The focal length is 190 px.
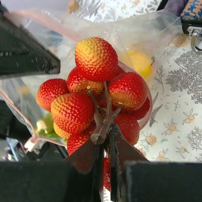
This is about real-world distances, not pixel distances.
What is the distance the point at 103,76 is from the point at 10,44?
95 mm

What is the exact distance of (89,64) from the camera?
150mm

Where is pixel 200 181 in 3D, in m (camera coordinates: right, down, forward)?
(0.016, 0.013, 0.031)

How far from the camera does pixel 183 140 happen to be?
322mm

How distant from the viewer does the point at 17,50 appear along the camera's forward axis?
185 millimetres

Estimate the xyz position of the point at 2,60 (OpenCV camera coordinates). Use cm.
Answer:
(-9.4, -3.9, 18.7)

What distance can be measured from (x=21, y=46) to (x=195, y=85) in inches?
11.63

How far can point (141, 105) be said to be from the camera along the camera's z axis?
16.4 centimetres

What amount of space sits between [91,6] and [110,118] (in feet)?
1.839

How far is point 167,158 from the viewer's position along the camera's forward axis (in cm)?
32.6

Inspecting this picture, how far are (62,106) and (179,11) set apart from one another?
1.118ft

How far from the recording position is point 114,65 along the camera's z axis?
15.5 cm

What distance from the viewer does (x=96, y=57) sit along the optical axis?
0.483ft

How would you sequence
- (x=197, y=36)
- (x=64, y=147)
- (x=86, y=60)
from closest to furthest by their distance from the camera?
(x=86, y=60)
(x=197, y=36)
(x=64, y=147)

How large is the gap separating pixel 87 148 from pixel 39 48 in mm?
133

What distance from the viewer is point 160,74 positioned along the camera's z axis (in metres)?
0.391

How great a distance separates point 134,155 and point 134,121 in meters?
0.081

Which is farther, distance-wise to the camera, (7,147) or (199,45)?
(7,147)

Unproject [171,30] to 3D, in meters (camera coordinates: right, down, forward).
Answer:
(0.138, -0.137, 0.372)

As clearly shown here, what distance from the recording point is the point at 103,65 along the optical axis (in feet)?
0.491

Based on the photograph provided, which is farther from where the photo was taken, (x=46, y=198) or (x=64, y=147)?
(x=64, y=147)

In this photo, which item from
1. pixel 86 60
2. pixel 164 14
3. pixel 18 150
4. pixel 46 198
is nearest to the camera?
pixel 46 198

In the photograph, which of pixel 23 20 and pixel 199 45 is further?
pixel 199 45
